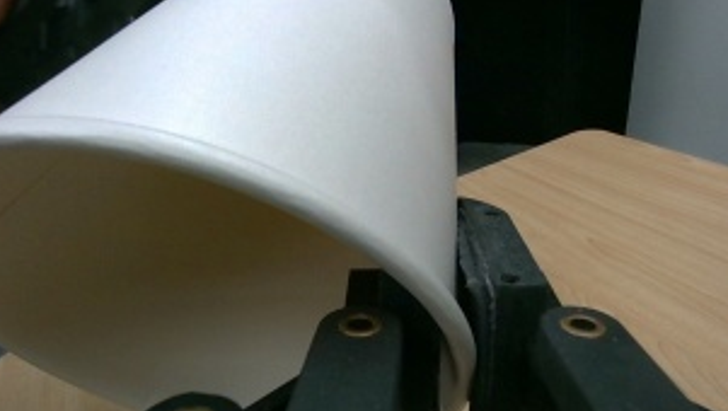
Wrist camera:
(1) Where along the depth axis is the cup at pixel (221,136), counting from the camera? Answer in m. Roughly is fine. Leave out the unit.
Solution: 0.06
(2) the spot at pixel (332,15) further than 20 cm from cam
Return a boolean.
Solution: False
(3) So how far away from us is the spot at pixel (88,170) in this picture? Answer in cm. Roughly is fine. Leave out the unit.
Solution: 12
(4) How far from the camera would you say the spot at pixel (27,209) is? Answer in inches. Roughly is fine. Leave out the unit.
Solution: 4
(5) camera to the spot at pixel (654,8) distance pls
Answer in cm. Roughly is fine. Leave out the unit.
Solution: 146
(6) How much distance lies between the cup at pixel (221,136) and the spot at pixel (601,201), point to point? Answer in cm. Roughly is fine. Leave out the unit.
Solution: 44
